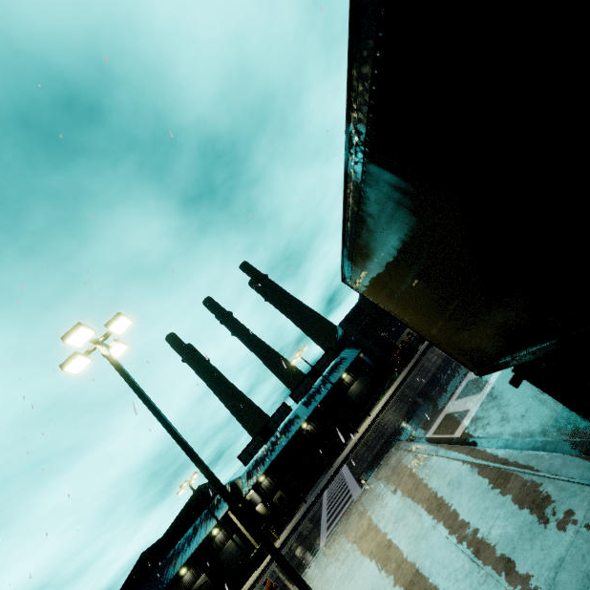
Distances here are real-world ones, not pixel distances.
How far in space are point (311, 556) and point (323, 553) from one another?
3540 mm

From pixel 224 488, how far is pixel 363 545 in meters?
3.75

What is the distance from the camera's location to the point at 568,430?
4.30m

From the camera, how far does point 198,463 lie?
8445mm

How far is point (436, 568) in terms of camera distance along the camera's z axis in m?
4.28

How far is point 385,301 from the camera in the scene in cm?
533

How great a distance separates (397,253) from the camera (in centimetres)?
395

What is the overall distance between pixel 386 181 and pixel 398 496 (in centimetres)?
784

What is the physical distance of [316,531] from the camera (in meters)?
16.0

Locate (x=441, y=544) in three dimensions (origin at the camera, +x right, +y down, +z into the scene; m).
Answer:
(2.20, 3.73, 4.58)

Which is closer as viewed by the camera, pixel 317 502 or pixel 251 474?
pixel 317 502

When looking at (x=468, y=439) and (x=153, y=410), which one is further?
(x=153, y=410)

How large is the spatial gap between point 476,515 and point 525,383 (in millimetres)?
3363

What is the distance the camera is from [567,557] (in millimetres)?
2726

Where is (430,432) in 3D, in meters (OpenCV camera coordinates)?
(4.45, 4.52, 10.06)

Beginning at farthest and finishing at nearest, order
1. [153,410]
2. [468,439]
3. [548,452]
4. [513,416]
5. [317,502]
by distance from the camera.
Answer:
[317,502], [153,410], [468,439], [513,416], [548,452]

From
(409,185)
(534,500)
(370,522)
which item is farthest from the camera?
(370,522)

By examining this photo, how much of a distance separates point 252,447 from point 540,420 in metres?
49.0

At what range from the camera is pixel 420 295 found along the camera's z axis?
436 cm

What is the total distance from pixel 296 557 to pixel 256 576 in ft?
38.8

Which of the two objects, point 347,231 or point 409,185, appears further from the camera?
point 347,231

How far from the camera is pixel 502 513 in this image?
3.87 metres

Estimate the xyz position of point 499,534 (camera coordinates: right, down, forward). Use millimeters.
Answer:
(2449, 2853, 3659)
